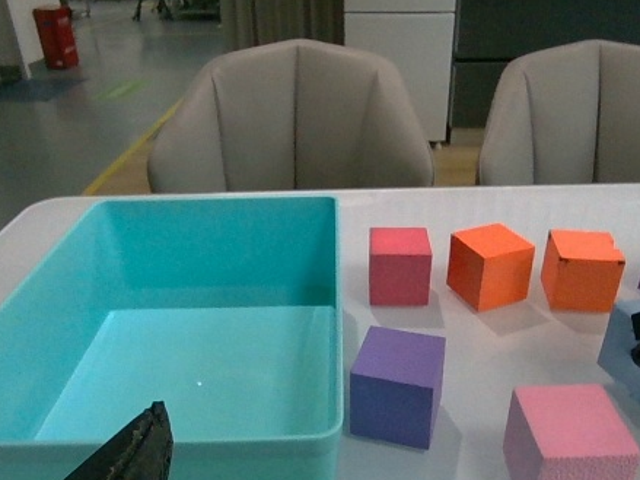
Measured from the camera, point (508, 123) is 38.9 in away.
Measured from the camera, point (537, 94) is 39.7 in away.
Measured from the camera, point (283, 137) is 41.0 in away.
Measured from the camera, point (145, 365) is 20.0 in away.
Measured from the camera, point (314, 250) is 23.2 in away.
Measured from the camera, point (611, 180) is 40.6 in away.
